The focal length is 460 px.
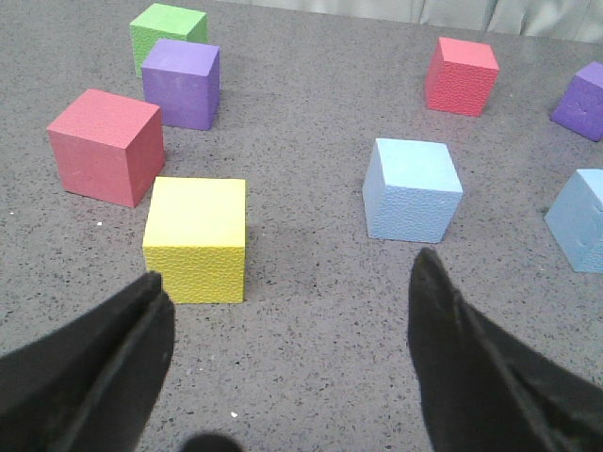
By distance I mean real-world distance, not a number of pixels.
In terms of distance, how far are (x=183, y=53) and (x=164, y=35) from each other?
0.167ft

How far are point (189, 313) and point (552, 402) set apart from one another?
0.269m

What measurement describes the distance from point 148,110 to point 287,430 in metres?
0.252

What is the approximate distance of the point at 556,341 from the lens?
1.068ft

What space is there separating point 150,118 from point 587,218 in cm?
34.8

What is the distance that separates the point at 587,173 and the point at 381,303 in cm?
20.2

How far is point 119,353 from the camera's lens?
0.084m

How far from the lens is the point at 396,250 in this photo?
371 mm

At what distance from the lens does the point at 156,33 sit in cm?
46.9

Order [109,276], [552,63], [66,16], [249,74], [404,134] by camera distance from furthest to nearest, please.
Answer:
1. [552,63]
2. [66,16]
3. [249,74]
4. [404,134]
5. [109,276]

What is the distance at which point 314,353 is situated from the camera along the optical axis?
298 mm

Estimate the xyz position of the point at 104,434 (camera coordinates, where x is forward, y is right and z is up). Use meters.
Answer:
(0.079, -0.033, -0.039)

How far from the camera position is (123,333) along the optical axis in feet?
0.287

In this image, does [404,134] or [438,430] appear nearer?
[438,430]

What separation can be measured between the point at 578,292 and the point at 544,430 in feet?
1.135

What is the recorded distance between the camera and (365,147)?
467 mm

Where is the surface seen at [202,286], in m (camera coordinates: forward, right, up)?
(0.301, -0.065, -0.053)

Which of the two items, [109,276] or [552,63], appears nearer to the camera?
[109,276]

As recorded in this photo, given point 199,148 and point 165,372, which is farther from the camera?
point 199,148

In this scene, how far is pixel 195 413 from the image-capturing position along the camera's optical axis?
263 mm

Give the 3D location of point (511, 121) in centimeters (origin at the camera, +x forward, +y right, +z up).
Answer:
(53.4, 24.0, 9.5)

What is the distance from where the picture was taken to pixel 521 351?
79 mm

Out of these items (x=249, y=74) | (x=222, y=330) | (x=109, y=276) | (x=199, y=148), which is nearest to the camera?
(x=222, y=330)
